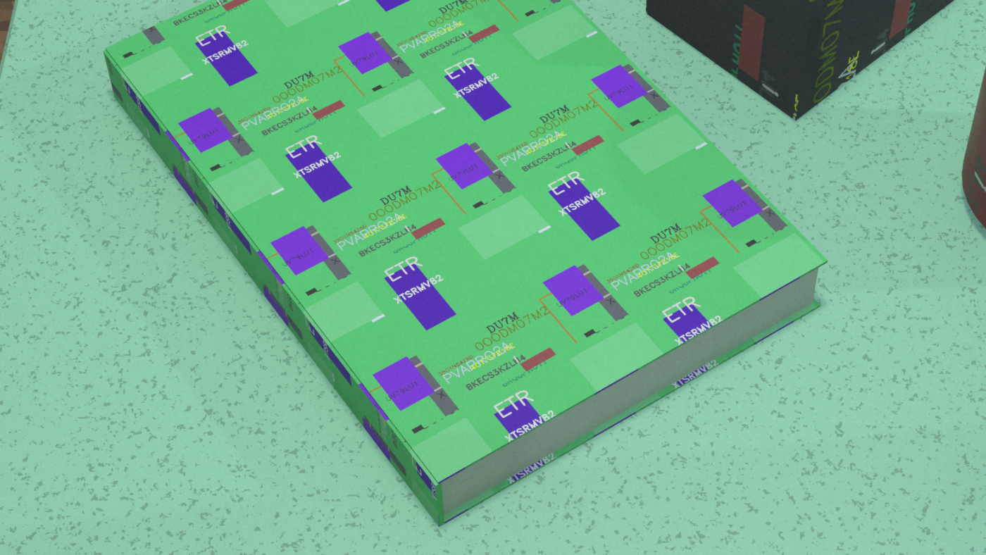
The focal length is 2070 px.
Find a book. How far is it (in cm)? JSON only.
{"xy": [465, 217], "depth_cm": 64.9}
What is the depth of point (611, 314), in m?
0.624
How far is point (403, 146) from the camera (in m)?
0.668
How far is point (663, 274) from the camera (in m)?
0.633
